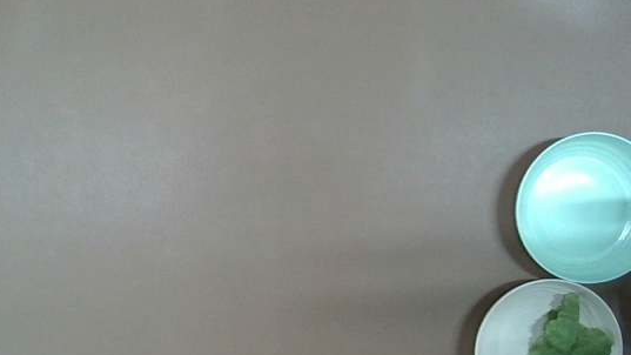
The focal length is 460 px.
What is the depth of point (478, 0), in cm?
60.0
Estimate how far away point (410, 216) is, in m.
0.61
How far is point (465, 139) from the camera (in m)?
0.61
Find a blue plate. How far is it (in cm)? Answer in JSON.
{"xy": [575, 191], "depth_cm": 60.8}
